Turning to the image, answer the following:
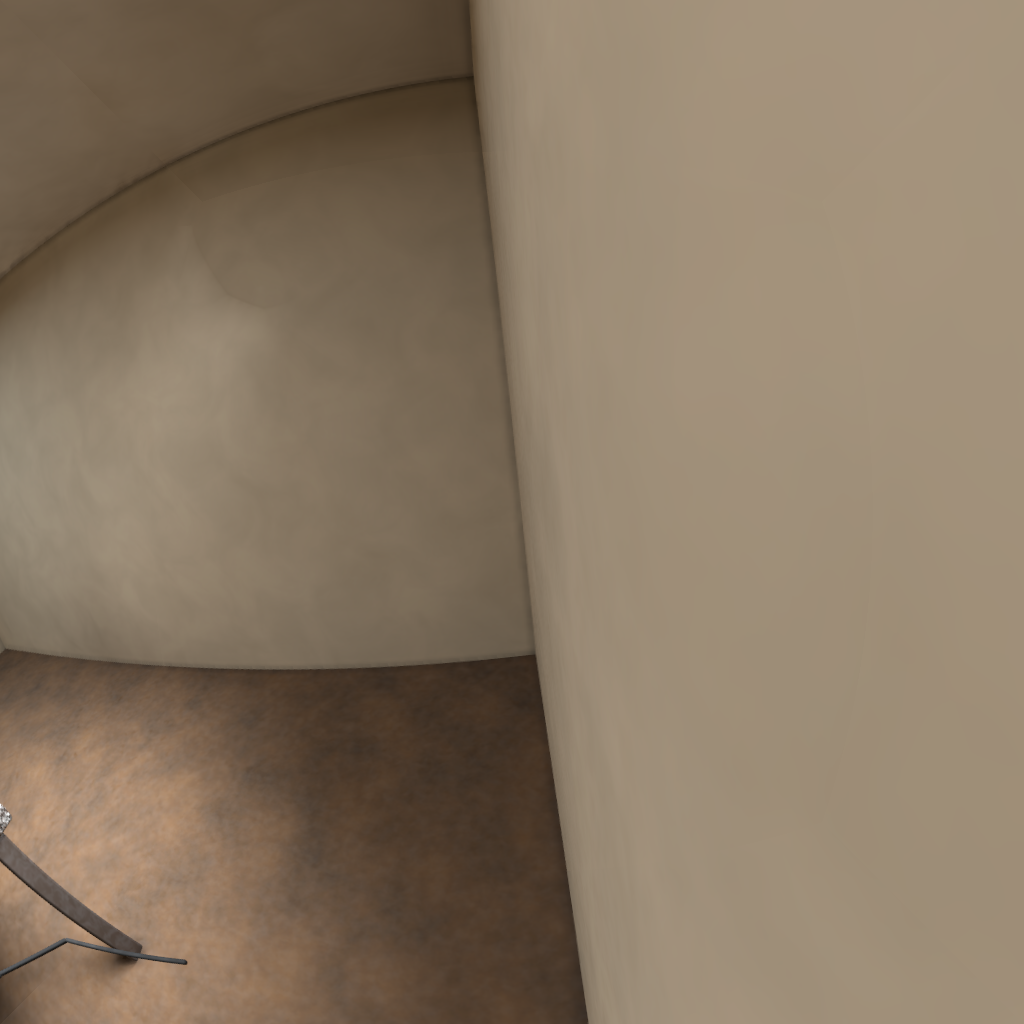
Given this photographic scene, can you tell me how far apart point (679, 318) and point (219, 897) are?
201.5 cm

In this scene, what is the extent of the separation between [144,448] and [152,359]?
464 millimetres

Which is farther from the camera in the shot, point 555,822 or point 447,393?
point 447,393

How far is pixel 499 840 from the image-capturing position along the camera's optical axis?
4.337 feet

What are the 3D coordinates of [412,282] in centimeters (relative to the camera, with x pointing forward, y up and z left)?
(166.5, 92.6, 40.1)

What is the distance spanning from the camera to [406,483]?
196.7cm

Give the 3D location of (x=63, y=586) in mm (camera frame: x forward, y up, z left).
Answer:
(2082, -520, 3129)

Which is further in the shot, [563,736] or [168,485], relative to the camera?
[168,485]

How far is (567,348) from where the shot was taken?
1.014 feet

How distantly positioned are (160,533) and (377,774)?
1.704 metres

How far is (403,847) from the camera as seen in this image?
1301 millimetres

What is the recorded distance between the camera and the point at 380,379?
1.801 metres

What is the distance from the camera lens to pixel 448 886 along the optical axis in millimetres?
1151

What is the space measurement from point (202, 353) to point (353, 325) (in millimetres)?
769

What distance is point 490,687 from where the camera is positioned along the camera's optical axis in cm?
211.5

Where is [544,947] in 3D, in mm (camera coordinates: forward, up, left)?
(922, -1288, -96)

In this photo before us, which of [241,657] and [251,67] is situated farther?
[241,657]

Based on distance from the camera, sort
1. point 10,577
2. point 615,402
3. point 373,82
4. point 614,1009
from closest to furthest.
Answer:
1. point 615,402
2. point 614,1009
3. point 373,82
4. point 10,577

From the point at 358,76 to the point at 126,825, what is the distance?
3.324 m

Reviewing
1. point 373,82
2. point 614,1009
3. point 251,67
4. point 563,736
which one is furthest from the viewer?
point 373,82

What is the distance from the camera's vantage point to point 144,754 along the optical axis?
62.72 inches

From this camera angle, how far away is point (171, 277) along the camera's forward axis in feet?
5.053

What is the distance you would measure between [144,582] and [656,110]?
3.032 metres
